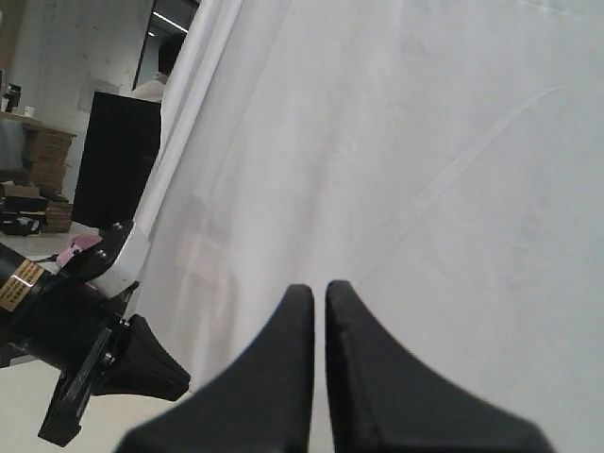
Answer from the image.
Q1. Compute the depth of the point at (556, 49) in camera coordinates. [millimetres] Number only.
A1. 691

Q2. Estimate how far from the lens the point at (349, 79) is. [millimetres] Number only.
A2. 798

Q3. Distance between the point at (227, 93) and the point at (130, 70) please
[millimetres] Number only.
A3. 3494

